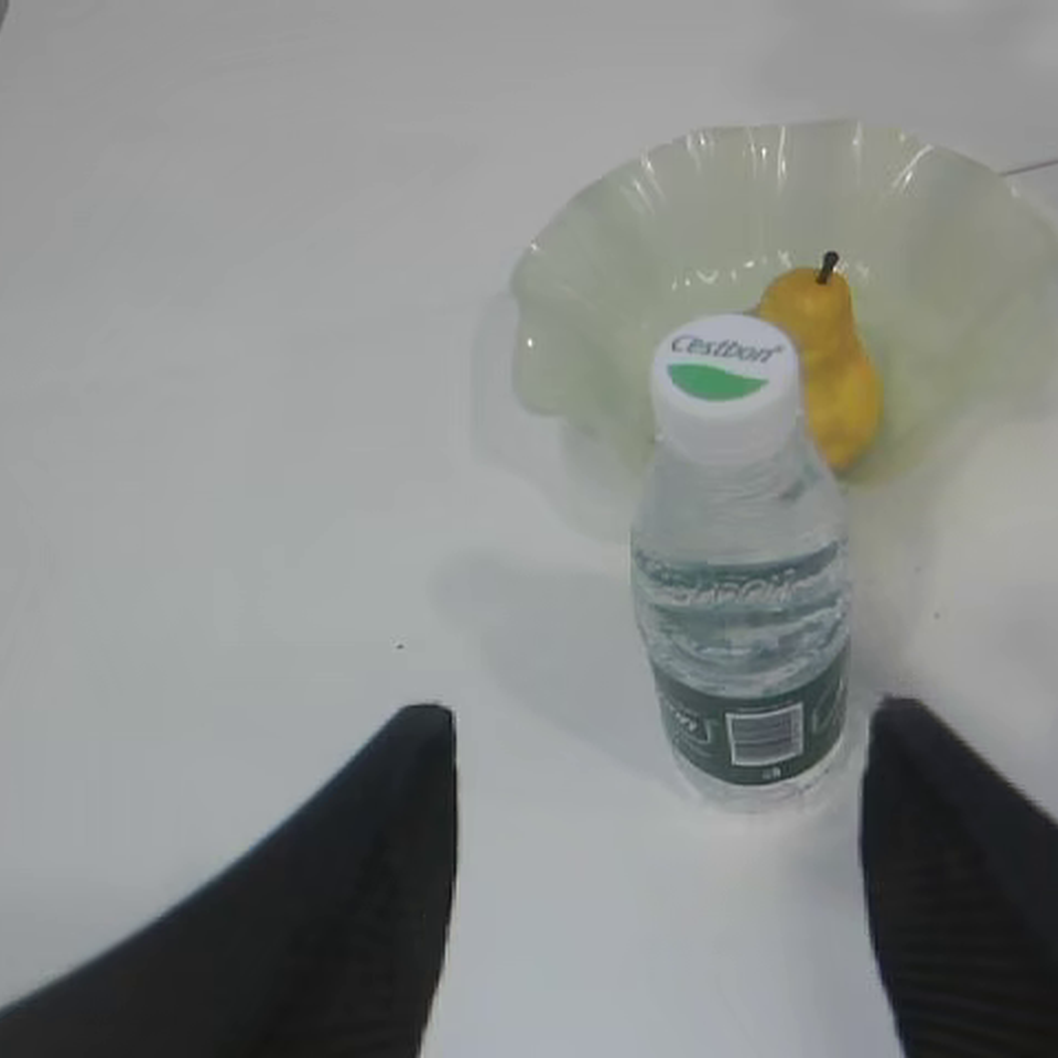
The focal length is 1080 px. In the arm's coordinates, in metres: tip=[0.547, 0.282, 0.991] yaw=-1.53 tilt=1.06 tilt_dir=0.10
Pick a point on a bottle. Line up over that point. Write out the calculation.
Bottle: pixel (737, 598)
Going straight down, the gripper lands: below the image
Error right in the image ≈ 0.010 m
Error up in the image ≈ 0.094 m
Image right, in the arm's axes = (cos(yaw), sin(yaw)) = (cos(-1.53), sin(-1.53)) = (0.041, -0.999)
Image up, in the arm's axes = (-sin(yaw), cos(yaw)) = (0.999, 0.041)
Move = error right * image right + error up * image up = 0.010 * (0.041, -0.999) + 0.094 * (0.999, 0.041) = (0.094, -0.006) m
Target = tip + move = (0.547, 0.282) + (0.094, -0.006) = (0.641, 0.276) m
Length of the move = sqrt(0.094^2 + (-0.006)^2) = 0.094 m
Lined up before the move (within 0.02 m)? 0.094 >= 0.02, so no
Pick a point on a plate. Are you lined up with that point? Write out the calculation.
Plate: pixel (596, 263)
Going straight down, the gripper lands: below the image
Error right in the image ≈ -0.043 m
Error up in the image ≈ 0.325 m
Image right, in the arm's axes = (cos(yaw), sin(yaw)) = (cos(-1.53), sin(-1.53)) = (0.041, -0.999)
Image up, in the arm's axes = (-sin(yaw), cos(yaw)) = (0.999, 0.041)
Move = error right * image right + error up * image up = -0.043 * (0.041, -0.999) + 0.325 * (0.999, 0.041) = (0.323, 0.056) m
Target = tip + move = (0.547, 0.282) + (0.323, 0.056) = (0.870, 0.338) m
Length of the move = sqrt(0.323^2 + 0.056^2) = 0.328 m
Lined up (within 0.02 m)? 0.328 >= 0.02, so no
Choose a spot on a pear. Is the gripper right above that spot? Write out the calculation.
Pear: pixel (825, 378)
Going straight down, the gripper lands: below the image
Error right in the image ≈ 0.046 m
Error up in the image ≈ 0.227 m
Image right, in the arm's axes = (cos(yaw), sin(yaw)) = (cos(-1.53), sin(-1.53)) = (0.041, -0.999)
Image up, in the arm's axes = (-sin(yaw), cos(yaw)) = (0.999, 0.041)
Move = error right * image right + error up * image up = 0.046 * (0.041, -0.999) + 0.227 * (0.999, 0.041) = (0.229, -0.037) m
Target = tip + move = (0.547, 0.282) + (0.229, -0.037) = (0.776, 0.245) m
Length of the move = sqrt(0.229^2 + (-0.037)^2) = 0.232 m
Lined up (within 0.02 m)? 0.232 >= 0.02, so no
